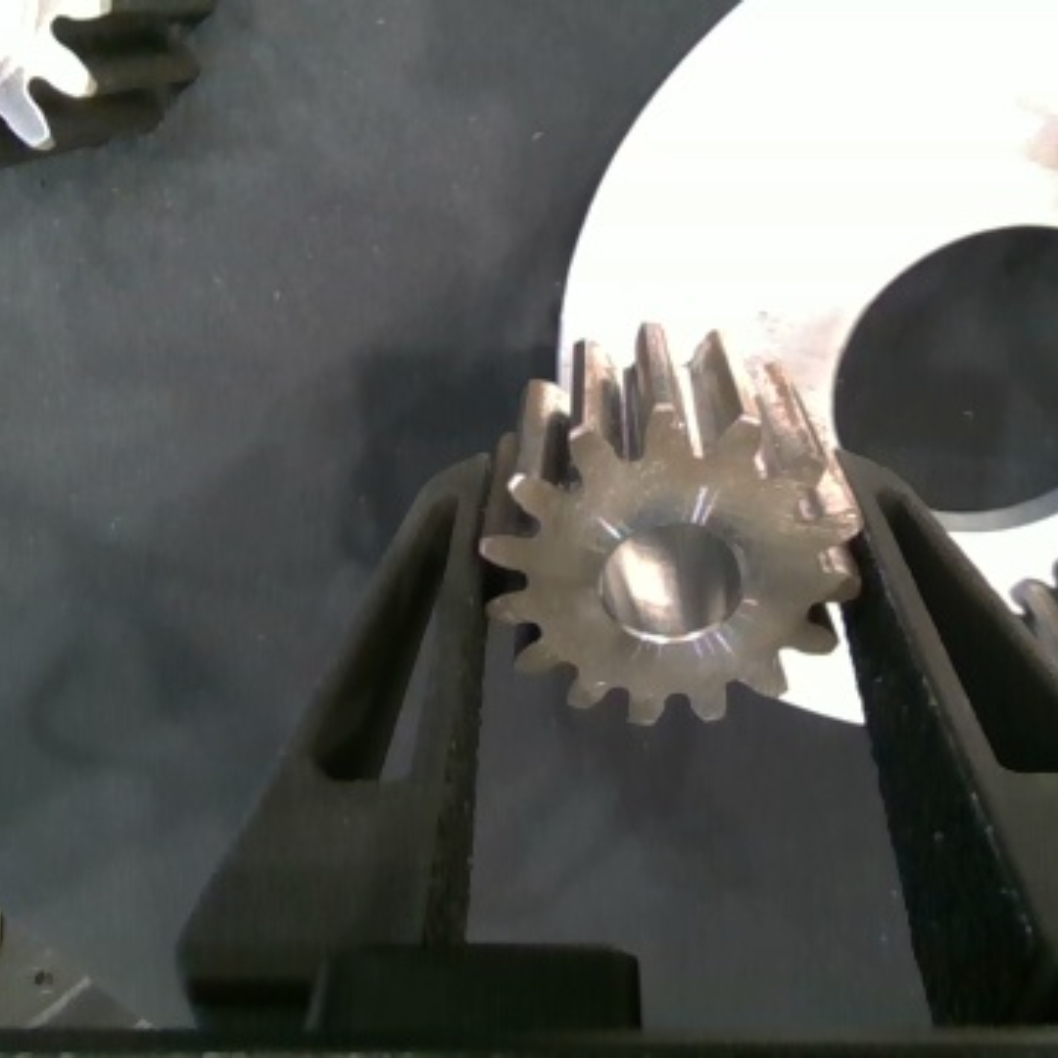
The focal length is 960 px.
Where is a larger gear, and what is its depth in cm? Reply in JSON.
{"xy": [668, 474], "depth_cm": 9.8}
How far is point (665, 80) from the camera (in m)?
0.138
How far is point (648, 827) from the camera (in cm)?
21.0
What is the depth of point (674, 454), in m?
0.097
